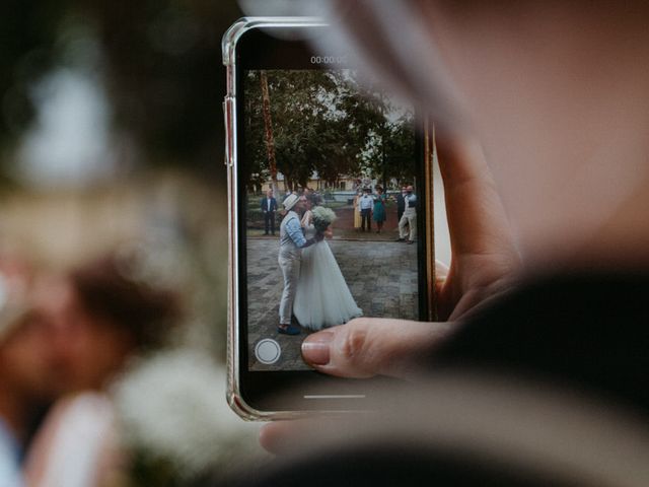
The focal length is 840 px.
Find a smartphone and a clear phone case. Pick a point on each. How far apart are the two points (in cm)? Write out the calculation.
Smartphone: pixel (310, 194), depth: about 31.1 cm
Clear phone case: pixel (233, 185), depth: about 31.8 cm
Difference in the image plane: about 2.9 cm
Depth difference = 31.8 - 31.1 = 0.7 cm
Straight-line distance = sqrt(difference in the image plane^2 + depth difference^2) = sqrt(2.9^2 + 0.7^2) = 3.0 cm
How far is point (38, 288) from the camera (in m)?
0.407
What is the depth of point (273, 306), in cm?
31.5
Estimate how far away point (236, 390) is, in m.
0.317
